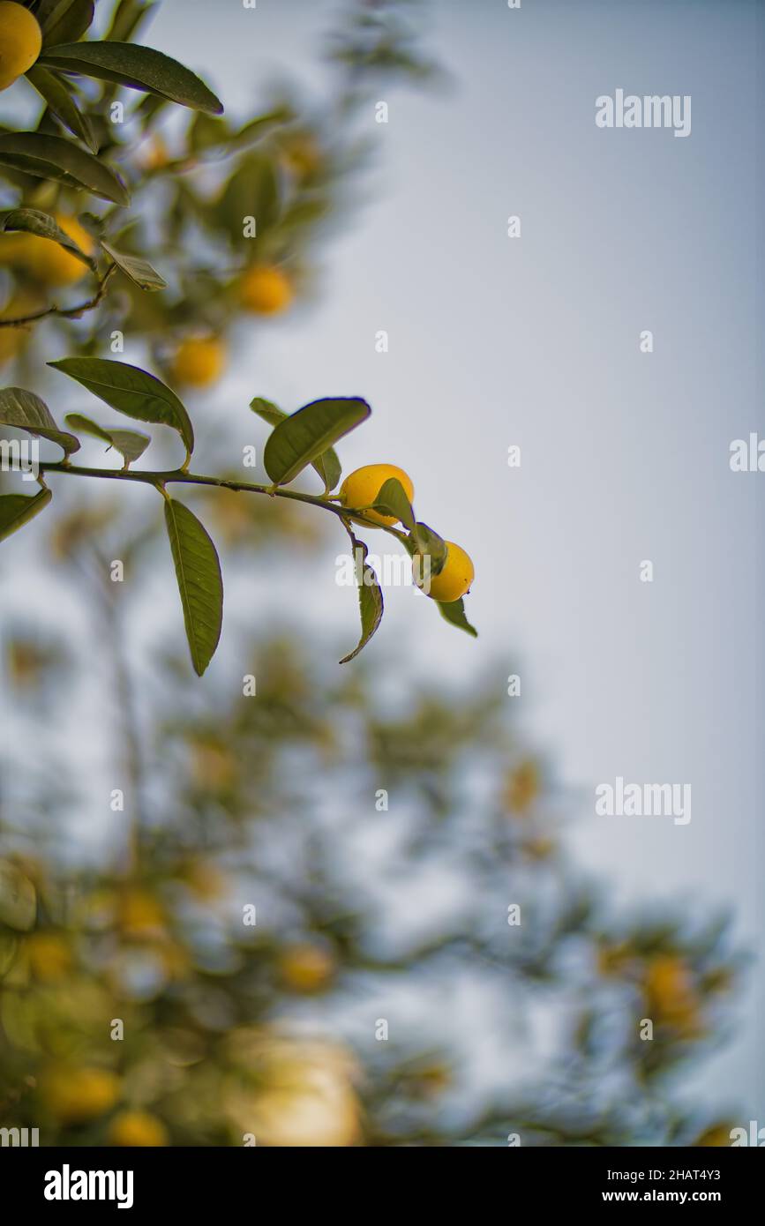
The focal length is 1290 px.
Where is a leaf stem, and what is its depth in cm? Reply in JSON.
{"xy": [220, 483], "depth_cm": 49.9}
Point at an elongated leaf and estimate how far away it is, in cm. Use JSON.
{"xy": [197, 581], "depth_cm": 52.7}
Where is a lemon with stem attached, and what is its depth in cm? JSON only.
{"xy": [371, 488], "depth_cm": 53.8}
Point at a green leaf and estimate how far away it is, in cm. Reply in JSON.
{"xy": [135, 71], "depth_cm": 51.5}
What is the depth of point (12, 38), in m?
0.491
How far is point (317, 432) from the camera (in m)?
0.499
